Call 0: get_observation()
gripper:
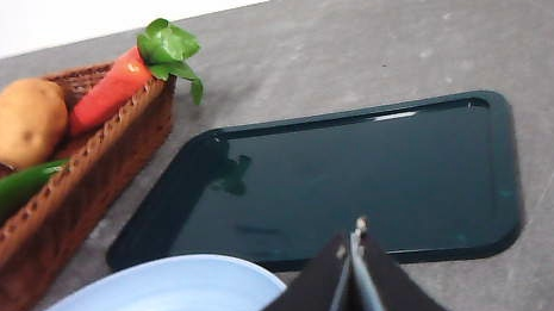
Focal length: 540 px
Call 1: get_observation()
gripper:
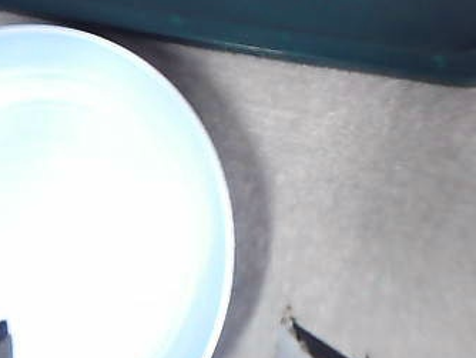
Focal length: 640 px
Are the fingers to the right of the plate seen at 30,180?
Yes
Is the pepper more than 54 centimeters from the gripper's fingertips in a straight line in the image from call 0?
No
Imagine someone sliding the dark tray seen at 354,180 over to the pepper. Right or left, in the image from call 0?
left
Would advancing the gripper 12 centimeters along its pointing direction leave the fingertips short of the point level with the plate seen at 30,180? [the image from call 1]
Yes
